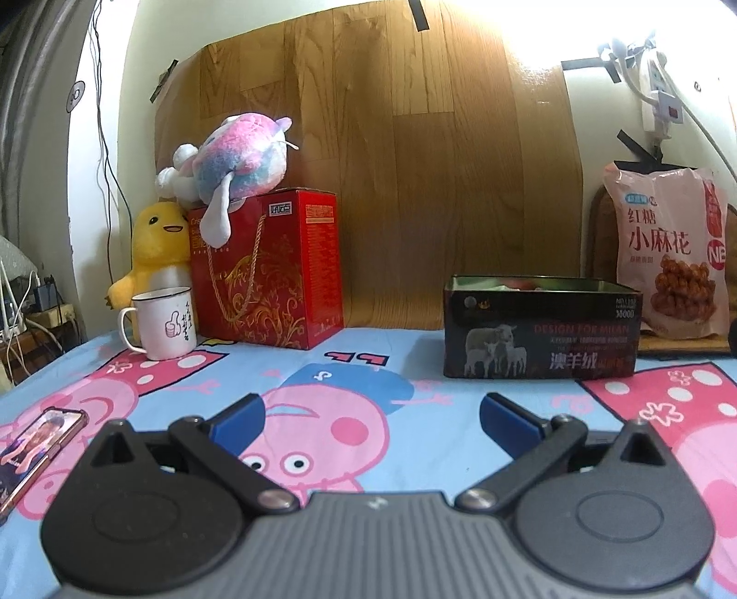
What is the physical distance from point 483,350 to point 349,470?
0.567 feet

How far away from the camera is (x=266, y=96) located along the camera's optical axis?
1.574 ft

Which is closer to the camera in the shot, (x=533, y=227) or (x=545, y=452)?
(x=545, y=452)

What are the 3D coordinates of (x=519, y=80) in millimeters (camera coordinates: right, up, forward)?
(210, 348, 385)

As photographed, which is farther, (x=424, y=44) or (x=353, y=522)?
(x=424, y=44)

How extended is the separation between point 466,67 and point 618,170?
10.63 inches

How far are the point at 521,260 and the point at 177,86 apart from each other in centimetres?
73.4

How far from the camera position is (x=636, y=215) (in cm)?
35.3

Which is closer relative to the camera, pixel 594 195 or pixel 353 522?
pixel 353 522

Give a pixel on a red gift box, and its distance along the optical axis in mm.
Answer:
(272, 267), 417 mm

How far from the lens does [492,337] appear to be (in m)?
0.307

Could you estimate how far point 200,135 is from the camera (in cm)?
51.3

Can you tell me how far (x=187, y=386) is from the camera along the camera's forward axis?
32.2 centimetres

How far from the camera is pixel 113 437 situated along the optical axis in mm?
71

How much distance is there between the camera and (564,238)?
1.447ft

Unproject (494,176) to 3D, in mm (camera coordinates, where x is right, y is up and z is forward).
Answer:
(164, 197, 433)

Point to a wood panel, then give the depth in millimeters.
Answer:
(369, 161), 476 millimeters

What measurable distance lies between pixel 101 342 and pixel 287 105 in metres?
0.505

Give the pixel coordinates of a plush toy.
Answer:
(235, 152)

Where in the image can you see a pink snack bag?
(670, 254)

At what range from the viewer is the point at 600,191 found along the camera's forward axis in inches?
16.31

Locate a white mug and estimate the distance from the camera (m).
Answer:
(161,323), 0.385 m

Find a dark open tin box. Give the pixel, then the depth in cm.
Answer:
[541, 339], 29.4 cm
